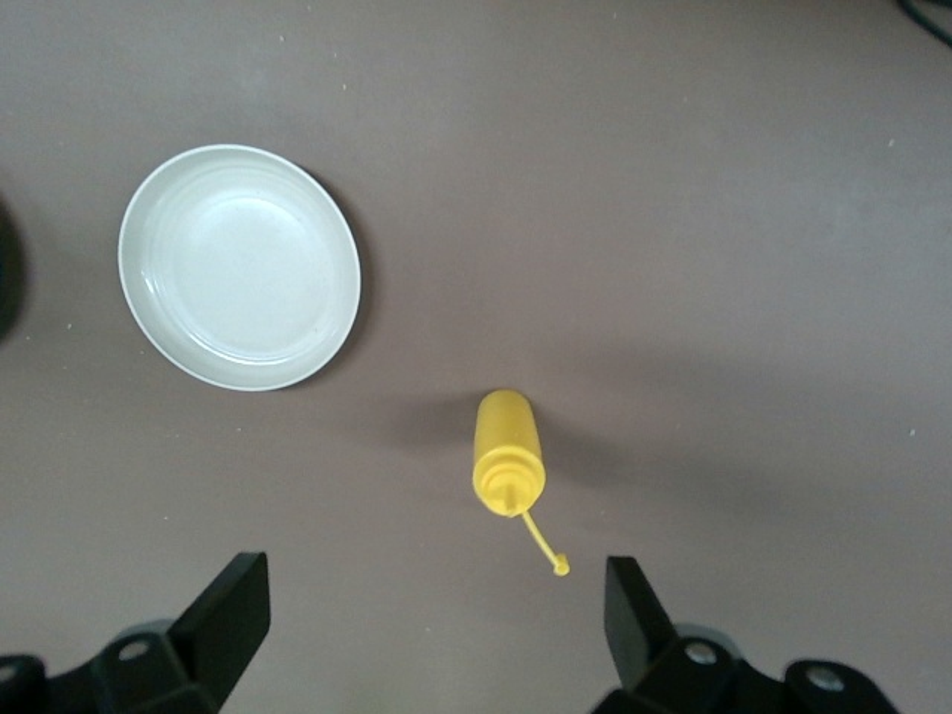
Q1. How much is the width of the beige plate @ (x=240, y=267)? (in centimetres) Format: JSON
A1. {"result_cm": 19.9}

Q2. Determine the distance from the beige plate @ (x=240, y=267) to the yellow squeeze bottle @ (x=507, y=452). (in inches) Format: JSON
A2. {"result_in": 11.0}

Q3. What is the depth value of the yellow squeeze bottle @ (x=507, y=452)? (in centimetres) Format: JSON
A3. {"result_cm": 37.6}

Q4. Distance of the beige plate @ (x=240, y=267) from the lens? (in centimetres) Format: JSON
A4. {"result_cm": 48.2}

